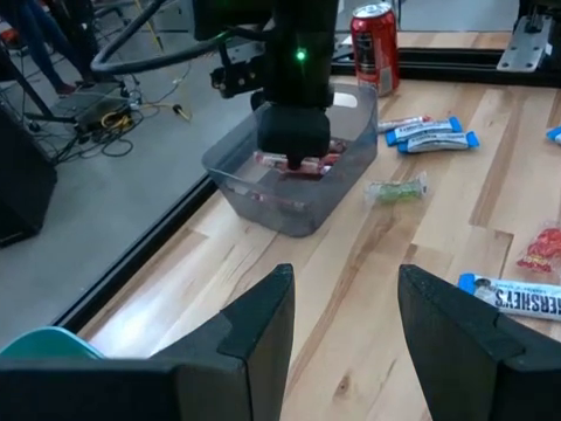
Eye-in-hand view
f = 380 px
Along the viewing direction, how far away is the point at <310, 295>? about 36.1 centimetres
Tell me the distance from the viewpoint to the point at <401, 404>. about 27.0 centimetres
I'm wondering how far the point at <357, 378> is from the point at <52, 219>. about 235.3 centimetres
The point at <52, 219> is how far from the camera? about 222.7 centimetres
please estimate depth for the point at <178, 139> about 251.5 centimetres
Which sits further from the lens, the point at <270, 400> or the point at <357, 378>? the point at <357, 378>
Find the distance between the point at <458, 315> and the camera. about 7.1 centimetres
